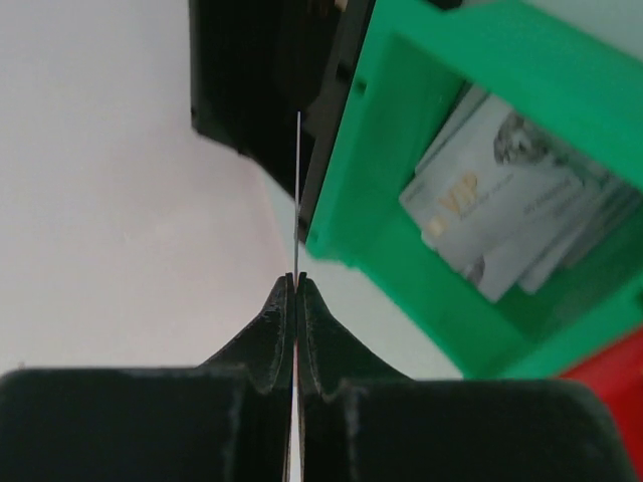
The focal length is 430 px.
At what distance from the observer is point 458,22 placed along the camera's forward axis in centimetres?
13.1

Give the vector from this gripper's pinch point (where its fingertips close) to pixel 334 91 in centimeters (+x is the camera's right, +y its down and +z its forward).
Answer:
(1.4, -7.7, 2.6)

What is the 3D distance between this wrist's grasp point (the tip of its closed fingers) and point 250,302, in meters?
0.276

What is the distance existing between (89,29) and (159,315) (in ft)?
0.733

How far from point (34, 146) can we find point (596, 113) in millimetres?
319

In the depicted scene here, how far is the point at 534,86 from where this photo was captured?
0.391ft

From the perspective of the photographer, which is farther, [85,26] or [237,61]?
[85,26]

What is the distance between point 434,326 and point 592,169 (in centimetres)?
11.9

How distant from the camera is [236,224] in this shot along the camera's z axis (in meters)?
0.394

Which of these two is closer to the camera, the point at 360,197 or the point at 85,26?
the point at 360,197

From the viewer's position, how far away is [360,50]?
6.29 inches

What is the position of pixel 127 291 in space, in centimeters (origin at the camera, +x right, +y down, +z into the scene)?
(-15.6, 4.1, 33.8)

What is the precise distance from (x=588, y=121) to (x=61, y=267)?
12.81 inches

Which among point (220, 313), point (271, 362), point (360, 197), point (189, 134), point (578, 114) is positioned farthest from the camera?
point (220, 313)

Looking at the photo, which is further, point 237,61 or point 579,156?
point 237,61

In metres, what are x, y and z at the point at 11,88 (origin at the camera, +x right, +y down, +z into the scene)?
(-0.204, -0.100, 0.272)

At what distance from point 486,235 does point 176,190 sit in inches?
9.67

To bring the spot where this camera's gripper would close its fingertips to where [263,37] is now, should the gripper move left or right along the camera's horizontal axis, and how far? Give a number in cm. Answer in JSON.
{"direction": "left", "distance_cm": 2.7}

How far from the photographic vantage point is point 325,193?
20.9 centimetres

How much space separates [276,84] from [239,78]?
0.084 ft

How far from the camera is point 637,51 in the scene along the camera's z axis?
0.154 meters

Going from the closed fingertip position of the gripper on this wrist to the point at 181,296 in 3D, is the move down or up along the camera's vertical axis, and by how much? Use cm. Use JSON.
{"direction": "down", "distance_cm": 3.1}

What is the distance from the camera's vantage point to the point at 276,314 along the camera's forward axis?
0.109 metres

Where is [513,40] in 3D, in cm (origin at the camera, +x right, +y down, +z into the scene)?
(6.0, -6.3, 13.8)

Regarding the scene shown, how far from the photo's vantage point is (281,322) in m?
0.104

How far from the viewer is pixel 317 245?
0.234m

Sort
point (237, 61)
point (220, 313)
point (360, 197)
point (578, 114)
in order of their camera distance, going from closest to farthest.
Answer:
point (578, 114) → point (360, 197) → point (237, 61) → point (220, 313)
